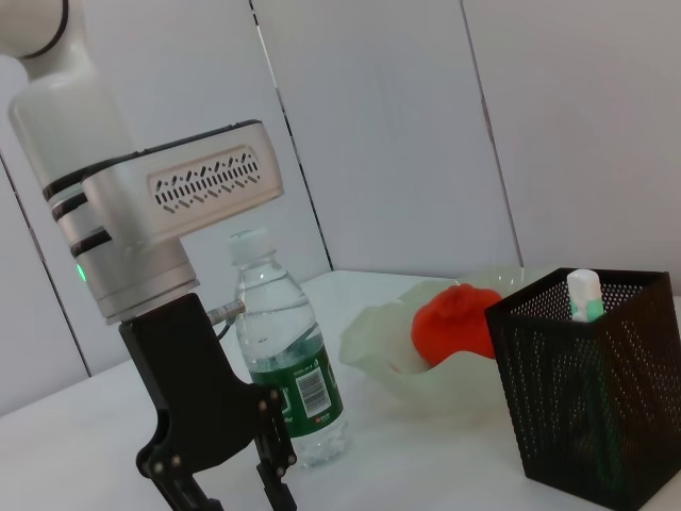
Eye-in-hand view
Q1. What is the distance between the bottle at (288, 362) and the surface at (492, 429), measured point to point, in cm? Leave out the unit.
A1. 15.1

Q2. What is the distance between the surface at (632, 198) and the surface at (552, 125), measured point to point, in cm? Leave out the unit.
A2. 10.7

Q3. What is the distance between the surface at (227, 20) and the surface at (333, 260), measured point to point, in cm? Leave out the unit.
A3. 40.2

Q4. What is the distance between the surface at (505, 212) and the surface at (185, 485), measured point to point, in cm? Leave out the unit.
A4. 51.0

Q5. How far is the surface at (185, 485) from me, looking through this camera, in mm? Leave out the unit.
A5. 325

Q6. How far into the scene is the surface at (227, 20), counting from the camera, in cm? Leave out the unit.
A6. 96.5

